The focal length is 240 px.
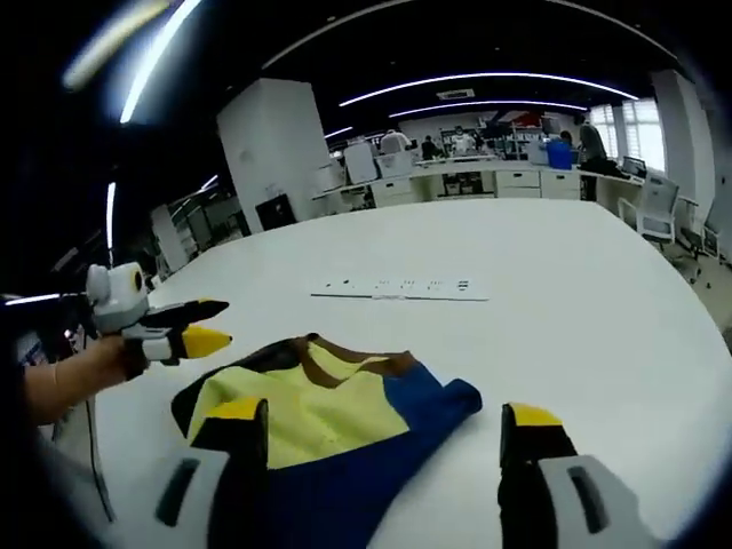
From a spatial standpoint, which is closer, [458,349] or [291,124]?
[458,349]

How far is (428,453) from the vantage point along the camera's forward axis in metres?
0.137

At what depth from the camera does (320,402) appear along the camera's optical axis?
0.567 ft

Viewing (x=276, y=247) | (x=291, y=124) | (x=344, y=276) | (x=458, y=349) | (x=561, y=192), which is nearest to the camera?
(x=458, y=349)

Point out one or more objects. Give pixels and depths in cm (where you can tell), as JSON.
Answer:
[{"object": "white table", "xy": [595, 332]}, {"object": "flat white strip", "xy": [400, 286], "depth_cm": 38.1}]

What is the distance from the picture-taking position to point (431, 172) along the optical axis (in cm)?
201.8

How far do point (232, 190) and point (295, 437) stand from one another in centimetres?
369.4

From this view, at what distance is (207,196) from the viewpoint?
4642 millimetres

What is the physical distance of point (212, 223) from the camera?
4859 mm

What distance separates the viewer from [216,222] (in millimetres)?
4907

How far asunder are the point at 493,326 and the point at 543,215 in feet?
1.610

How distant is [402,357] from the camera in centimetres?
24.0

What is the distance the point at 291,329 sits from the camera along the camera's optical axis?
0.349m

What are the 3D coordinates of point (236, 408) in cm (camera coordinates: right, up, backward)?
(-6.1, -5.0, -8.2)

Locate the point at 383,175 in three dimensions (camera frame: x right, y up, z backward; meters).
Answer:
(0.046, 1.111, -2.102)

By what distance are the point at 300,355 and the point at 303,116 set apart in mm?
3420

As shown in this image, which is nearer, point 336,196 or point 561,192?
point 561,192

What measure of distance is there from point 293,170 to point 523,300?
2871 mm
